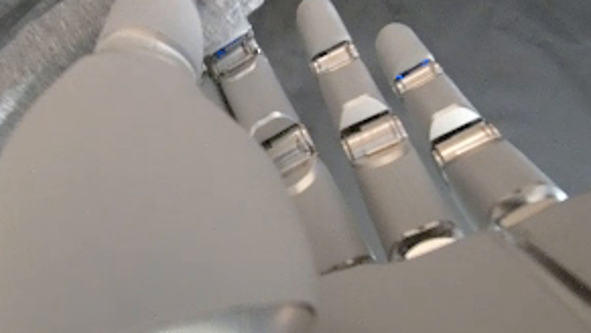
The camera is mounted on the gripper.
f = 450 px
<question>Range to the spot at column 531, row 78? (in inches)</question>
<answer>~22.5 inches.</answer>
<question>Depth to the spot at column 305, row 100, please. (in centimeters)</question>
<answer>~54.6 centimeters.</answer>
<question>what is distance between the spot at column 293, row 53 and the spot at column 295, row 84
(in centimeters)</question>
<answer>~3.3 centimeters.</answer>
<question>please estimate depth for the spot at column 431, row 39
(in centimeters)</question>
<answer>~55.4 centimeters.</answer>
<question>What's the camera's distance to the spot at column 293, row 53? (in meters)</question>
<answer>~0.537 meters.</answer>
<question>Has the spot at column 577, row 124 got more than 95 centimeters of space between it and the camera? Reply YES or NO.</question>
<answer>NO.</answer>
